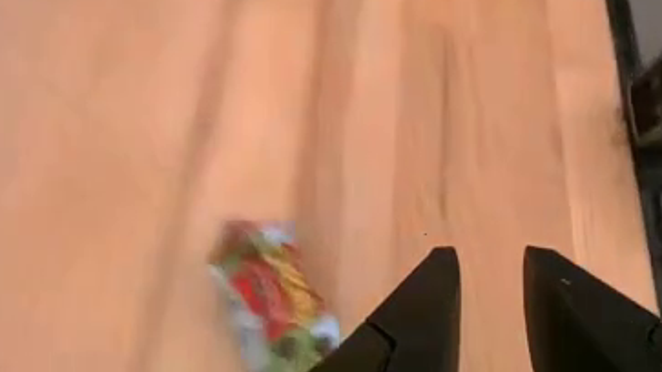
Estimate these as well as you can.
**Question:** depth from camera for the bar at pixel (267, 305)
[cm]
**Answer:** 23.2 centimetres.

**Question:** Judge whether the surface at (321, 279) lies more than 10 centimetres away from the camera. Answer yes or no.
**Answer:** Yes.

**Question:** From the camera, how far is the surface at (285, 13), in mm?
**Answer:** 314 millimetres.

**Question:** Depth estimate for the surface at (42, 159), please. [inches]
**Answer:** 10.4 inches.

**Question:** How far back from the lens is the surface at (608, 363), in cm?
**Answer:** 6.3 centimetres.

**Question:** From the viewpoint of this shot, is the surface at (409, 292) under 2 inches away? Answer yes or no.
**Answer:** No.

